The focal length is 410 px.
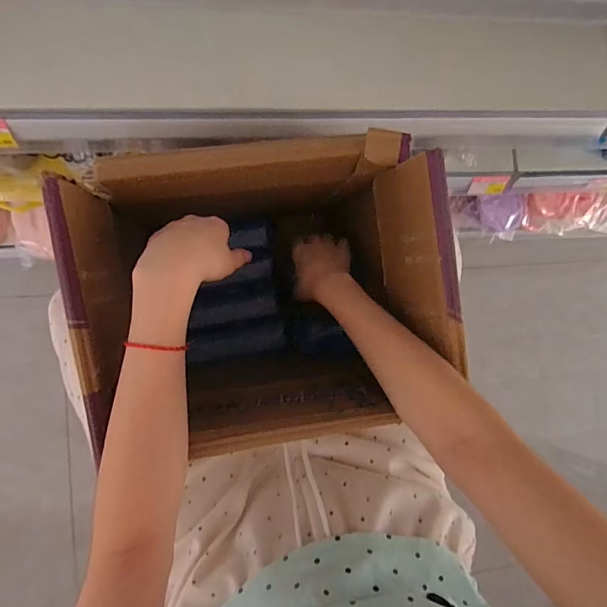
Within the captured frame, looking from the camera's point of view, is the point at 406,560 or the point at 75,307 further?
the point at 406,560

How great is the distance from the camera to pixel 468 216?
0.935 metres

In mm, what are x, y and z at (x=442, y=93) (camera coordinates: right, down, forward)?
(235, -353, 694)

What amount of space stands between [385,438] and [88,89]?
1.858 feet

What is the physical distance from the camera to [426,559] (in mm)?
387

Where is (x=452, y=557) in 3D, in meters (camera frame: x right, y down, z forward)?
(0.145, 0.245, 0.399)

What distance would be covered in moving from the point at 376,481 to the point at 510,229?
0.726 m

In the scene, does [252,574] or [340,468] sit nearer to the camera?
[252,574]

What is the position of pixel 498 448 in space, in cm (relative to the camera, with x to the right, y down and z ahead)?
(13.0, 9.6, 27.4)

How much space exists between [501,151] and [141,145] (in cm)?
59.4

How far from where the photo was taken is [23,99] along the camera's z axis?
0.489 meters

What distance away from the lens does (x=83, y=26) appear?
0.481 m

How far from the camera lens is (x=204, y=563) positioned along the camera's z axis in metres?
0.413

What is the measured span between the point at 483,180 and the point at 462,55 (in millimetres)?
204

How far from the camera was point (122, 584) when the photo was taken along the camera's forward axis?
0.853 feet

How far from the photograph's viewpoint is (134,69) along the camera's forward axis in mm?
532

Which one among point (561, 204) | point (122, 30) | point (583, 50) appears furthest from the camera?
point (561, 204)

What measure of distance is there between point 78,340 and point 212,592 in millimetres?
277

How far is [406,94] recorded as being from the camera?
691mm

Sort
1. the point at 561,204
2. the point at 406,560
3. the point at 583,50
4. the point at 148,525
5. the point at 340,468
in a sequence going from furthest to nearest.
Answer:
1. the point at 561,204
2. the point at 583,50
3. the point at 340,468
4. the point at 406,560
5. the point at 148,525

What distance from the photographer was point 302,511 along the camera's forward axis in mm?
430
